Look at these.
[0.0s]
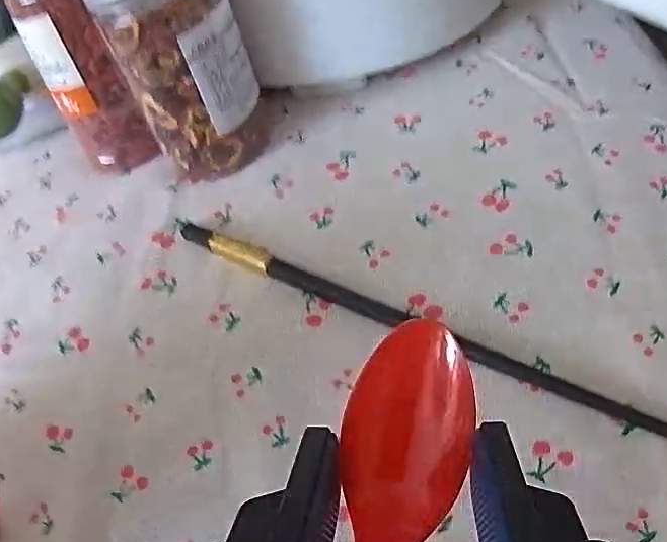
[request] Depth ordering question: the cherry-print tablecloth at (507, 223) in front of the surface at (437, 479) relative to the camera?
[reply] No
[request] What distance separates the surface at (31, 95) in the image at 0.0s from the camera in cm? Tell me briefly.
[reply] 31.4 cm, roughly.
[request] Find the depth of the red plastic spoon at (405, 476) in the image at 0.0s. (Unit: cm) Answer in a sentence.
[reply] The camera is 10.7 cm from the red plastic spoon at (405, 476) in the image at 0.0s.
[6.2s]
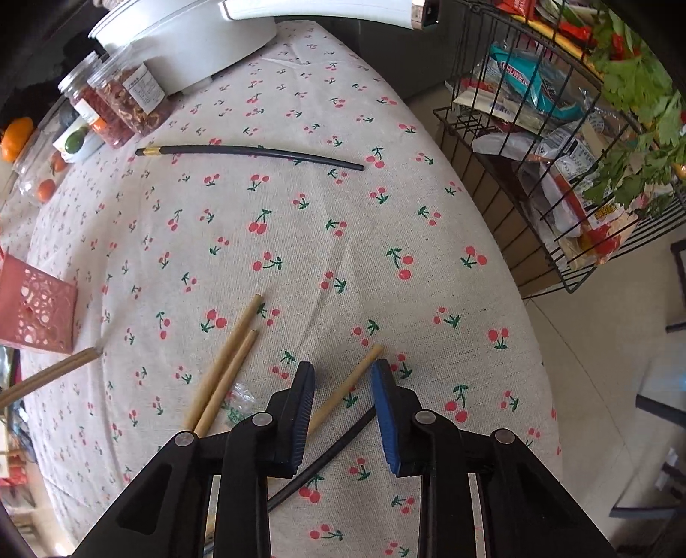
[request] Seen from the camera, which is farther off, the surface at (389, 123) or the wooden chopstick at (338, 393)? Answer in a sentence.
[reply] The farther one is the surface at (389, 123).
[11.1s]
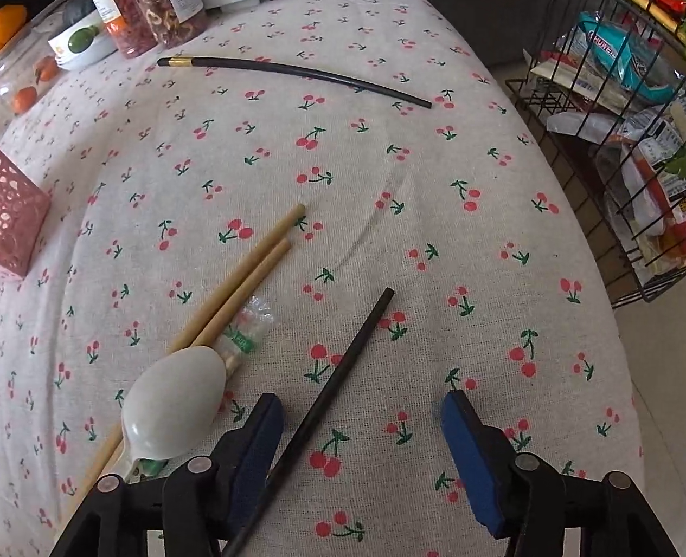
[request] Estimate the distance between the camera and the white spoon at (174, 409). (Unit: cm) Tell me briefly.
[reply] About 10.5 cm.
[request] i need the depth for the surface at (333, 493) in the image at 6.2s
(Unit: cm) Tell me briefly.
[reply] 10.8 cm.
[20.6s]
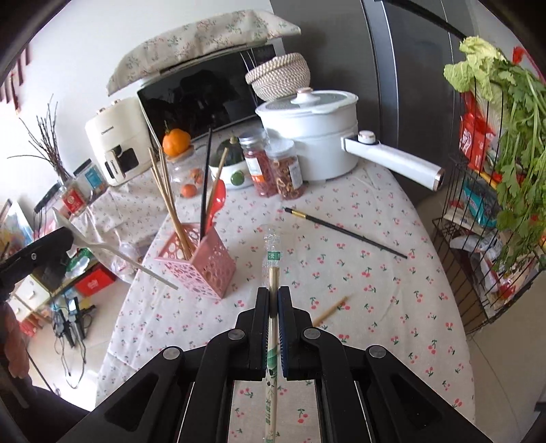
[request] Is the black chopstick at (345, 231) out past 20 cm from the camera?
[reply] Yes
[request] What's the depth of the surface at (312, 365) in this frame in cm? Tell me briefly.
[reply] Maybe 6.6 cm.
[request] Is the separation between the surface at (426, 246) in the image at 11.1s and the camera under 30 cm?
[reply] Yes
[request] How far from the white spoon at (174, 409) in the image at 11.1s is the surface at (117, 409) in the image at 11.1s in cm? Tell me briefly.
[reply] Just about 5.0 cm.
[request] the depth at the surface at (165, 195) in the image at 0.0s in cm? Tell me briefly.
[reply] 30.3 cm or so.
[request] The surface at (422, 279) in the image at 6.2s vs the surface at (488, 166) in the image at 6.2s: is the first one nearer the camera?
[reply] Yes
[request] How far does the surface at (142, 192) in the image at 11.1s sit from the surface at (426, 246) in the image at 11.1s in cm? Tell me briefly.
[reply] Straight line: 16.4 cm.
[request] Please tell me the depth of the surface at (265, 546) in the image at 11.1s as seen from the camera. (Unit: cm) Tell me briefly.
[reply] Close to 9.4 cm.
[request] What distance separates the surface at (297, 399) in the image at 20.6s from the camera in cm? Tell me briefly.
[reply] About 19.0 cm.
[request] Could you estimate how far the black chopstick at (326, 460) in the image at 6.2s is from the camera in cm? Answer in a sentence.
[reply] It's about 11.2 cm away.
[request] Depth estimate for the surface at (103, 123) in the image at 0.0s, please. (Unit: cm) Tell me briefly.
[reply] Maybe 29.6 cm.
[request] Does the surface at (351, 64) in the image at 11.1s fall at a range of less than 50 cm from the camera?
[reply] Yes
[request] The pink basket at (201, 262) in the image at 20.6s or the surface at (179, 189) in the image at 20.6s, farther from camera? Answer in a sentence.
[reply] The surface at (179, 189) in the image at 20.6s is deeper.
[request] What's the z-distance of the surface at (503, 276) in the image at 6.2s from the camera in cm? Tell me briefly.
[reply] Looks like 13.0 cm.
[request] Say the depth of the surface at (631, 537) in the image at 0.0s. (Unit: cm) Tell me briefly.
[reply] Maybe 16.7 cm.
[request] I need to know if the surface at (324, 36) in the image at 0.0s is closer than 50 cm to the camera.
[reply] Yes
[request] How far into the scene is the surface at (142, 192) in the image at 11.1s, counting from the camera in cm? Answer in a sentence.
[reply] The camera is 17.0 cm from the surface at (142, 192) in the image at 11.1s.
